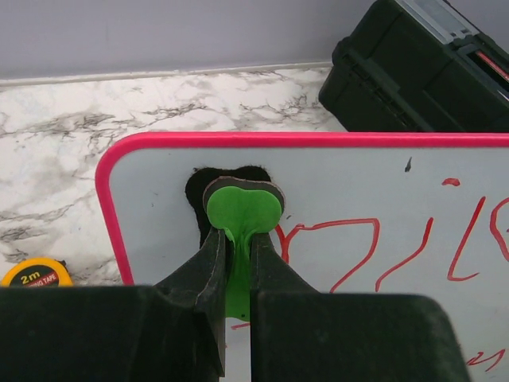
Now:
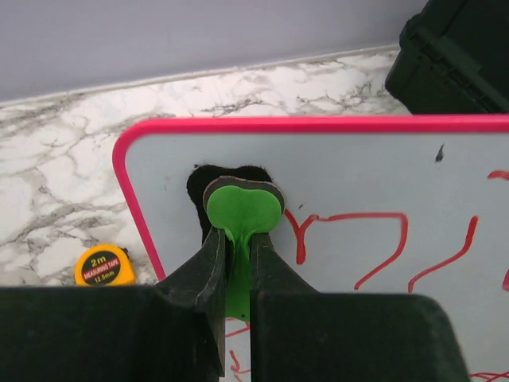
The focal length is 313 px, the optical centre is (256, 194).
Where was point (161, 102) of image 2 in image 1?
[97, 101]
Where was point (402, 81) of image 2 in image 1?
[334, 95]
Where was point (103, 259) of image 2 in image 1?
[37, 274]
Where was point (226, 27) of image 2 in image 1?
[169, 29]
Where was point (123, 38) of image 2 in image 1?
[53, 28]
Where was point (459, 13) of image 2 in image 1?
[381, 40]
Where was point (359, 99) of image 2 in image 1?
[296, 110]
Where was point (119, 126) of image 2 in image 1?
[48, 125]
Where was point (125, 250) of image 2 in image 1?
[63, 263]
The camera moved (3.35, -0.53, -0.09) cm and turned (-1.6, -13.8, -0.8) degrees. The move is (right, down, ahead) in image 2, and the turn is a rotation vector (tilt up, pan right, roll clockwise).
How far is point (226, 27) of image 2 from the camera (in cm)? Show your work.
In image 1: (169, 29)
Lens distortion: small
With the camera's turn undone = (169, 29) rotated by (1.6, 13.8, 0.8) degrees = (248, 23)
Parallax in x = 248 - 226 = 22 px
Pixels from centre = 248 - 256 = -8 px
Depth = (focal length × move right - pixels from centre × move ahead) / parallax = (313 × 3.35 - (-8) × (-0.09)) / 22 = (1048.55 - 0.72) / 22 = 1047.83 / 22 = 47.6 cm
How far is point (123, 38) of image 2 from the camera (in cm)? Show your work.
In image 1: (53, 28)
Lens distortion: small
With the camera's turn undone = (53, 28) rotated by (1.6, 13.8, 0.8) degrees = (147, 34)
Parallax in x = 147 - 123 = 24 px
Pixels from centre = 147 - 256 = -109 px
Depth = (focal length × move right - pixels from centre × move ahead) / parallax = (313 × 3.35 - (-109) × (-0.09)) / 24 = (1048.55 - 9.81) / 24 = 1038.74 / 24 = 43.3 cm
